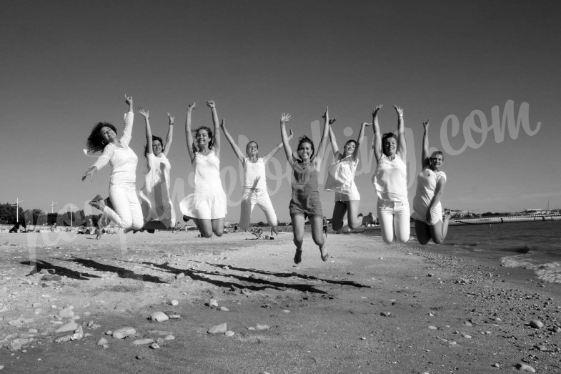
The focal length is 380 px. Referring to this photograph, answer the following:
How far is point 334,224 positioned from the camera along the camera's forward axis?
32.8 feet

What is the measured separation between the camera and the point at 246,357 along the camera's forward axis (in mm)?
5387

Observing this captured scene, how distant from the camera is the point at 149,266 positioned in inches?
482

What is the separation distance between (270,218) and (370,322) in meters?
3.52

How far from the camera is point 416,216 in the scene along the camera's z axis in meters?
9.01

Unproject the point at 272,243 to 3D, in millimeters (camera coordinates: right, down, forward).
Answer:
(-591, 4246, 28438)

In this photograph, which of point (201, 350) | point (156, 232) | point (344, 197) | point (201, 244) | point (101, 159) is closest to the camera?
point (201, 350)

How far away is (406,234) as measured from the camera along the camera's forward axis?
28.8 ft

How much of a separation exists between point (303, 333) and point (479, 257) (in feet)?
59.3

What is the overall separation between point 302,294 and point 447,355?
4.07m

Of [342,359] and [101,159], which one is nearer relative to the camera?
[342,359]

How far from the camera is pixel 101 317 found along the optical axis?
22.3 feet

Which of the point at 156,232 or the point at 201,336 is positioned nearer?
the point at 201,336

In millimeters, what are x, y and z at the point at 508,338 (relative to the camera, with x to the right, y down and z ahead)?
(4028, 2677, 6680)

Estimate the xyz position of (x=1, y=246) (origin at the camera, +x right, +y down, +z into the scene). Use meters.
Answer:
(-12.59, 2.68, 17.08)

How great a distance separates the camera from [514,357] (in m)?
5.90

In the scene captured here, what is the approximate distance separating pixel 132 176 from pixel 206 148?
1771mm

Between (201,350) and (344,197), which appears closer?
(201,350)

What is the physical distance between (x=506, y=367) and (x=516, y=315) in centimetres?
319

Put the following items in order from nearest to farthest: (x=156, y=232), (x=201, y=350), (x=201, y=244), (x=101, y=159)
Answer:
(x=201, y=350) < (x=101, y=159) < (x=201, y=244) < (x=156, y=232)

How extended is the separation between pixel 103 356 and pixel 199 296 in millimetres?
3748

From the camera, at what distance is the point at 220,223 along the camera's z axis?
8.63 metres

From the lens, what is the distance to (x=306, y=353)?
18.5 feet
